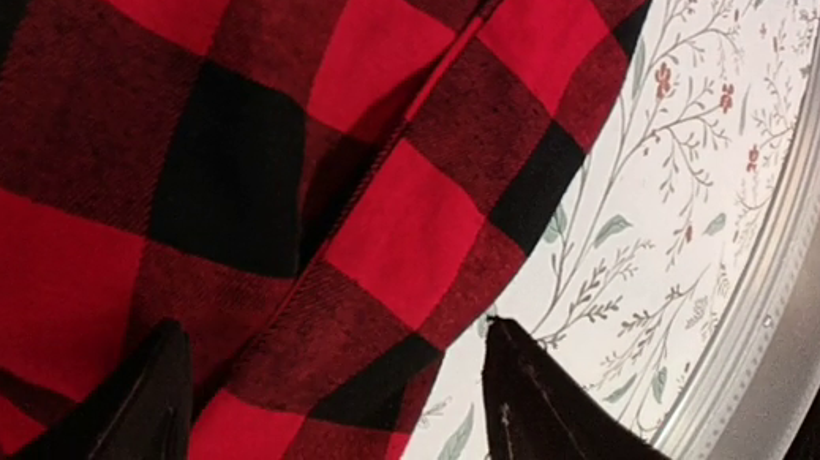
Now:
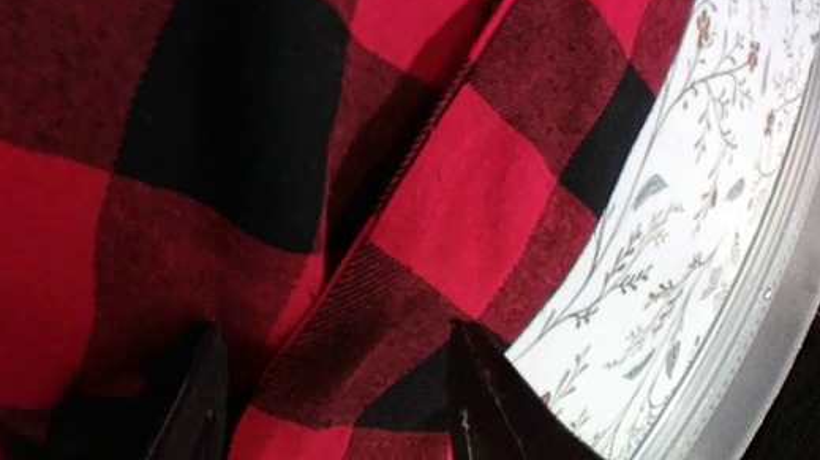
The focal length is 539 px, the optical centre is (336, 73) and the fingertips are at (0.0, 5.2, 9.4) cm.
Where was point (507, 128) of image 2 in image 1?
[439, 174]
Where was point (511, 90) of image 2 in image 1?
[440, 143]
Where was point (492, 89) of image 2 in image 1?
[424, 142]
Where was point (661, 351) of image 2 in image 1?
[644, 377]
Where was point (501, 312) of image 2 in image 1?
[437, 325]
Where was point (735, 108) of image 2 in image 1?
[707, 149]
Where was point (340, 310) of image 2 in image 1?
[299, 313]
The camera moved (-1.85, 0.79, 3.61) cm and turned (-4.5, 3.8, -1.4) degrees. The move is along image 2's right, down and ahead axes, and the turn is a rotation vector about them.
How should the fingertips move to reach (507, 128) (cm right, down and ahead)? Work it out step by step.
In image 1: (439, 174)
Lens distortion: small
Corrected for the turn = (439, 174) rotated by (4.5, -3.8, 1.4) degrees = (399, 132)
Shift in x = 399 - 507 = -108 px
Pixels from centre = 399 - 336 = 63 px
Depth = (focal length * move right - pixels from centre * move ahead) / shift = (539 * (-1.85) - 63 * 3.61) / (-108) = (-997.15 - 227.43) / (-108) = -1224.58 / (-108) = 11.3 cm
Right of the camera = (x - centre x) * depth / focal length = (507 - 336) * 11.3 / 539 = 3.6 cm
Down from the camera = (y - centre y) * depth / focal length = (128 - 73) * 11.3 / 539 = 1.2 cm
Offset = (right, down, depth) - fingertips = (3.6, 1.2, 11.3) - (0.0, 5.2, 9.4) = (3.6, -4.0, 1.9) cm
Between the fingers? no
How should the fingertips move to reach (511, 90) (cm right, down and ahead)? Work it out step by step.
In image 1: (440, 143)
Lens distortion: small
Corrected for the turn = (440, 143) rotated by (4.5, -3.8, 1.4) degrees = (402, 102)
Shift in x = 402 - 511 = -109 px
Pixels from centre = 402 - 336 = 66 px
Depth = (focal length * move right - pixels from centre * move ahead) / shift = (539 * (-1.85) - 66 * 3.61) / (-109) = (-997.15 - 238.26) / (-109) = -1235.41 / (-109) = 11.3 cm
Right of the camera = (x - centre x) * depth / focal length = (511 - 336) * 11.3 / 539 = 3.7 cm
Down from the camera = (y - centre y) * depth / focal length = (90 - 73) * 11.3 / 539 = 0.4 cm
Offset = (right, down, depth) - fingertips = (3.7, 0.4, 11.3) - (0.0, 5.2, 9.4) = (3.7, -4.8, 1.9) cm
Between the fingers? no
